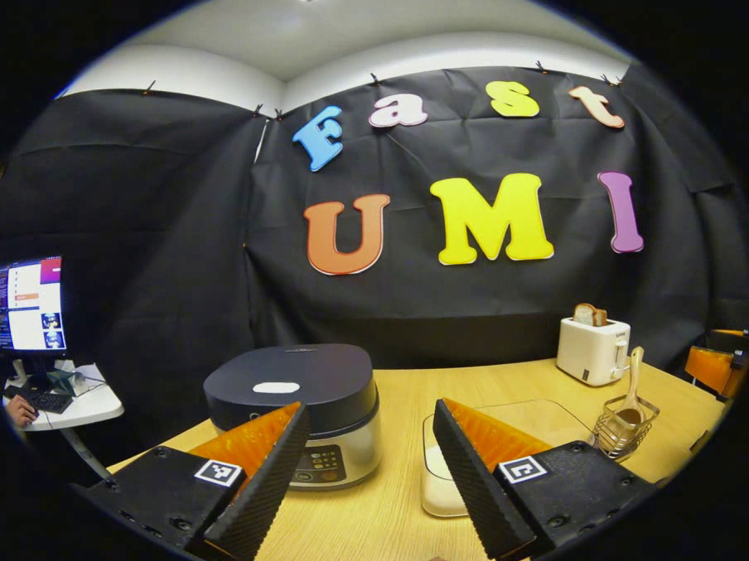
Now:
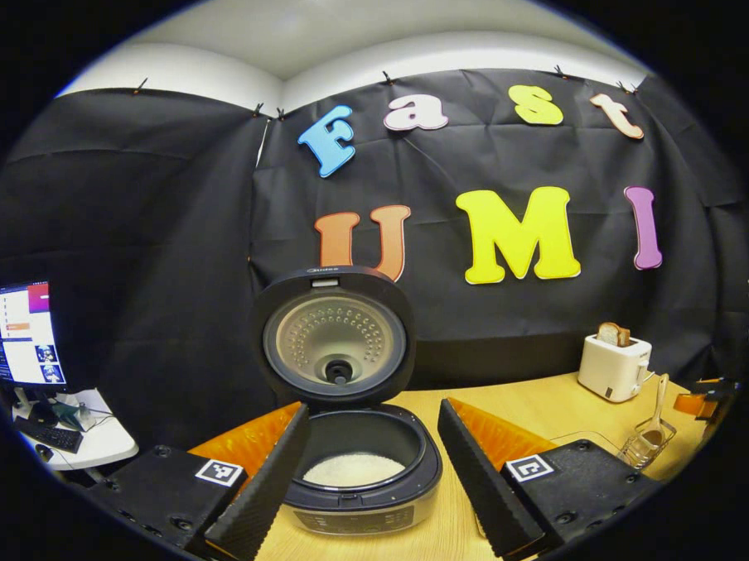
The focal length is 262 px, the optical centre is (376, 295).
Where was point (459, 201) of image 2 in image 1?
[433, 188]
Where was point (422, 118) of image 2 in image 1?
[403, 115]
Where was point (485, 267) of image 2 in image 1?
[457, 249]
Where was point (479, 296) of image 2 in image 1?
[452, 277]
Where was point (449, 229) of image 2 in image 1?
[424, 214]
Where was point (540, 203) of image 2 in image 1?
[511, 188]
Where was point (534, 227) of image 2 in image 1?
[505, 210]
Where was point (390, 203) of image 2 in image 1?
[372, 193]
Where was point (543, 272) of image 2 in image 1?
[514, 254]
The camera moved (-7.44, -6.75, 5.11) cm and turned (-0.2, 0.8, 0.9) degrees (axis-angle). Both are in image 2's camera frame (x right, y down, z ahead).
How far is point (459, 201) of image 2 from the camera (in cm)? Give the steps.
In image 1: (433, 188)
Lens distortion: too large to triangulate
Depth ≈ 66.2 cm
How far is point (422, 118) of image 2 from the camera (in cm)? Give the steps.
In image 1: (403, 115)
Lens distortion: too large to triangulate
Depth ≈ 67.7 cm
